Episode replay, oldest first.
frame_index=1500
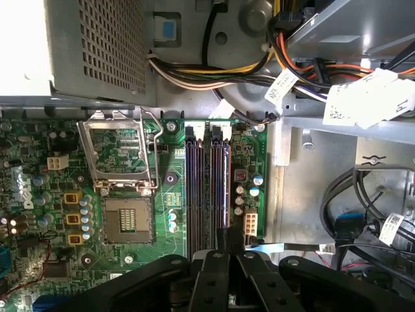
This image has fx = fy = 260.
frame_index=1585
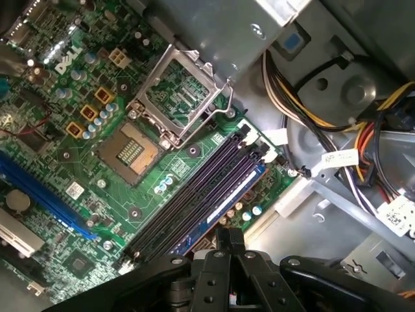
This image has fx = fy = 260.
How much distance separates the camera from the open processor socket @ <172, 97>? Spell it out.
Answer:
Eight inches
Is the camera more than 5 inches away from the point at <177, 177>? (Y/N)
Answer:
Y
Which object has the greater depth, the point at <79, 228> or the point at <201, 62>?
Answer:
The point at <79, 228>
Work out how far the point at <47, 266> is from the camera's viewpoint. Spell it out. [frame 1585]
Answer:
Nine inches
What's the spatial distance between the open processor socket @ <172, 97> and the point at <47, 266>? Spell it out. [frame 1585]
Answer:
Seven inches
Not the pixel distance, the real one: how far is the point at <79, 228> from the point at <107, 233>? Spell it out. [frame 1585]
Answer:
One inch
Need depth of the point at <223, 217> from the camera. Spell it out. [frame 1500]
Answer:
Eight inches
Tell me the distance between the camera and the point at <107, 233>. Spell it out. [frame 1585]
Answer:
Nine inches
